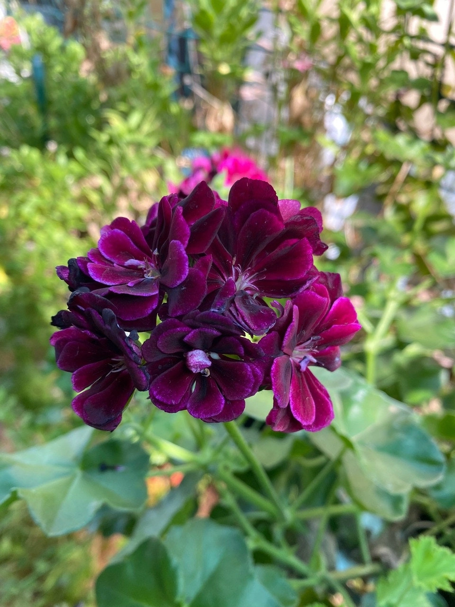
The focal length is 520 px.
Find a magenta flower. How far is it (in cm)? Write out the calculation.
Position in the image: (306, 349)
Opposite edges: (287, 431), (328, 273)
Apparent span = sqrt((328 - 287)^2 + (431 - 273)^2) = 163 px
True span ≈ 4.8 cm
Depth = focal length * true span / apparent span = 520 * 4.8 / 163 = 15.3 cm
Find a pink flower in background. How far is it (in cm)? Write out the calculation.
Position in the image: (220, 166)
Opposite edges: (170, 184), (254, 162)
Apparent span = sqrt((254 - 170)^2 + (184 - 162)^2) = 87 px
True span ≈ 5.0 cm
Depth = focal length * true span / apparent span = 520 * 5.0 / 87 = 29.9 cm
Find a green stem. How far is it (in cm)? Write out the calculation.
Position in the image: (254, 465)
Opposite edges: (227, 421), (286, 518)
Apparent span = sqrt((286 - 227)^2 + (518 - 421)^2) = 114 px
True span ≈ 4.1 cm
Depth = focal length * true span / apparent span = 520 * 4.1 / 114 = 18.7 cm
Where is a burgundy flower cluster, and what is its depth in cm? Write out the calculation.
Position in the image: (205, 311)
Opposite edges: (53, 335), (341, 294)
Apparent span = sqrt((341 - 53)^2 + (335 - 294)^2) = 291 px
True span ≈ 8.2 cm
Depth = focal length * true span / apparent span = 520 * 8.2 / 291 = 14.7 cm
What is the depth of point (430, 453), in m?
0.216
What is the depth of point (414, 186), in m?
0.398
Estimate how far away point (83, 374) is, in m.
0.149
